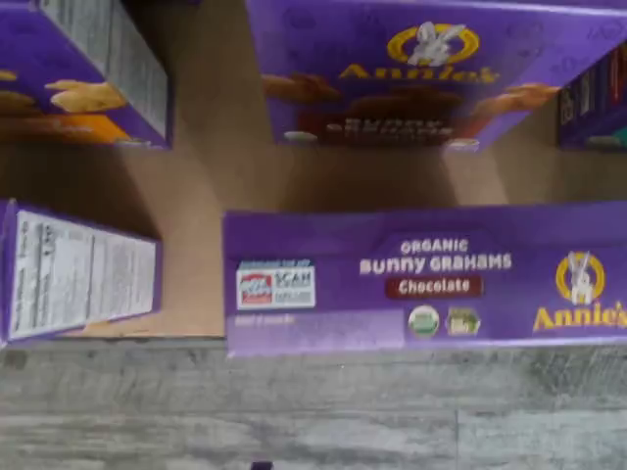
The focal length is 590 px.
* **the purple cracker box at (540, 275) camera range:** 19 centimeters
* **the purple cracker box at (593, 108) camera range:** 34 centimeters
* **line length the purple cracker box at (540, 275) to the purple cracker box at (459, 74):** 10 centimeters
